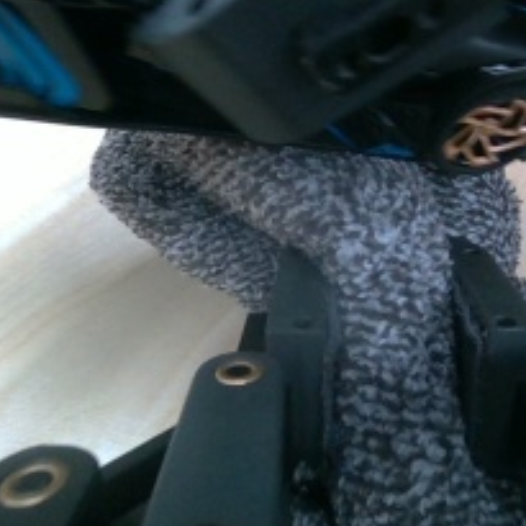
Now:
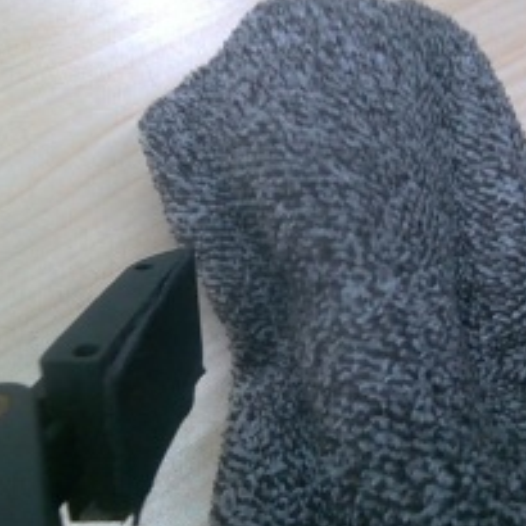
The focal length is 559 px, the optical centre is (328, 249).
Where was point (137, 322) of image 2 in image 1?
on the gripper
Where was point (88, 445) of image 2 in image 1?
on the gripper
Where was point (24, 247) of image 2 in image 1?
out of view
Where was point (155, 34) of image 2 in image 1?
out of view
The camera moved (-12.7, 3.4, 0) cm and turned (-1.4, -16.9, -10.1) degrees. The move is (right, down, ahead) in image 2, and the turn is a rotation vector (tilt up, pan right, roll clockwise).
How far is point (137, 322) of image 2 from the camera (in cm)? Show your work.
Same point in image 1: it moves with the camera, so can't triangulate
Depth ≈ 7.4 cm
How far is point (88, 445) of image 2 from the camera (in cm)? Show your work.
Same point in image 1: it moves with the camera, so can't triangulate
Depth ≈ 6.5 cm
